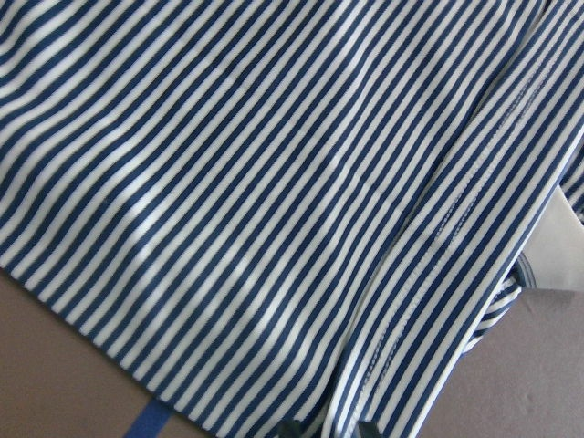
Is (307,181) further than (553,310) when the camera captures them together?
No

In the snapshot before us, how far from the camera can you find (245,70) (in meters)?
0.178

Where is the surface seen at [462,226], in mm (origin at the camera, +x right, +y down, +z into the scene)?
(74, 4, 185)

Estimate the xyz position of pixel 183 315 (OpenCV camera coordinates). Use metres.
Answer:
(-0.040, 0.036, 0.156)

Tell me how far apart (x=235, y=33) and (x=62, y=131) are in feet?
0.264

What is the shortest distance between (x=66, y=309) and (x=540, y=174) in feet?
0.672

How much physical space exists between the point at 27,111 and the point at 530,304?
22.9 centimetres

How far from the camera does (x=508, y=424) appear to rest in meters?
0.189

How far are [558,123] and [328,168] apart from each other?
115 mm

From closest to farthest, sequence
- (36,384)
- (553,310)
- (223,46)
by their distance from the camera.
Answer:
(36,384) < (223,46) < (553,310)

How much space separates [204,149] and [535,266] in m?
0.154

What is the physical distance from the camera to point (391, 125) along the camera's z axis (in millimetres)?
191

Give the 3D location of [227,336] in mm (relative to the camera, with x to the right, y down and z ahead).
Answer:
(-24, 44, 158)

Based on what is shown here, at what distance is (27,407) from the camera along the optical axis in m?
0.146

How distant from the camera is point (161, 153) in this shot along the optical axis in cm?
16.5

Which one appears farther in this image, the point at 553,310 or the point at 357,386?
the point at 553,310

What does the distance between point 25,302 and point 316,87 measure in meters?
0.141

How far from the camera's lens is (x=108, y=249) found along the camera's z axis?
15.3cm

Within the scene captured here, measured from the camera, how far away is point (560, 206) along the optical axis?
0.195 meters

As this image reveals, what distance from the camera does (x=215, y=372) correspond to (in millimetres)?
158

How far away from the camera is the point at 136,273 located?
0.503ft

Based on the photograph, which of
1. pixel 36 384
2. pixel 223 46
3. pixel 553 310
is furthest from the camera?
pixel 553 310

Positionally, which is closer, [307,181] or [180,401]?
[180,401]
